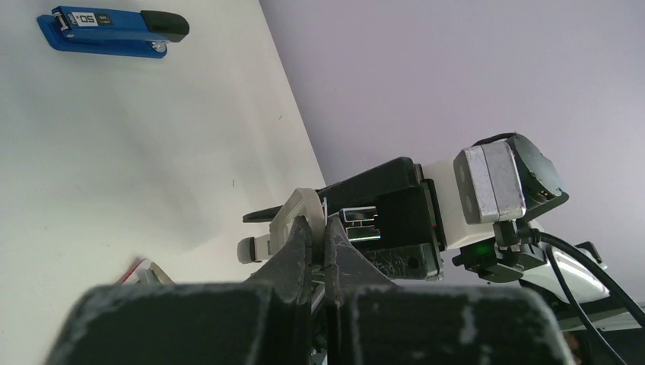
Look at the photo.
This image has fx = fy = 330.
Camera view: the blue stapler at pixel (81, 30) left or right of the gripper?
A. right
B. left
B.

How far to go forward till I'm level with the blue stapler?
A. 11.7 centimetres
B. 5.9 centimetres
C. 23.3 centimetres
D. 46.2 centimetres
C.

